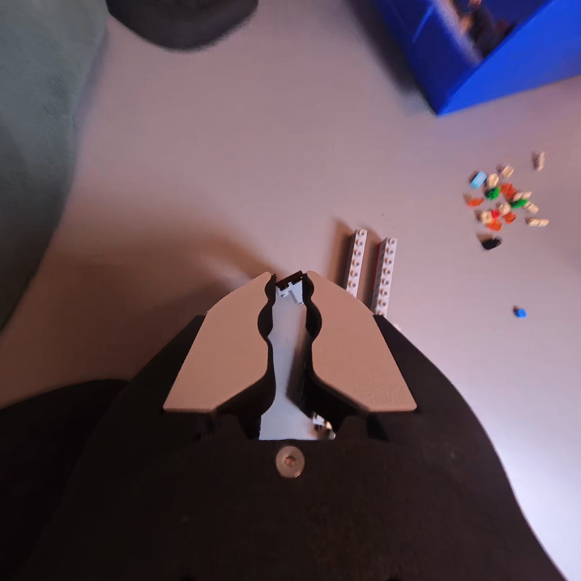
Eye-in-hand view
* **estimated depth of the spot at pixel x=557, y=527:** 175 millimeters
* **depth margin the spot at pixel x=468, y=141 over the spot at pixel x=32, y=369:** 88 millimeters
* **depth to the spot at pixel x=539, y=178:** 239 millimeters
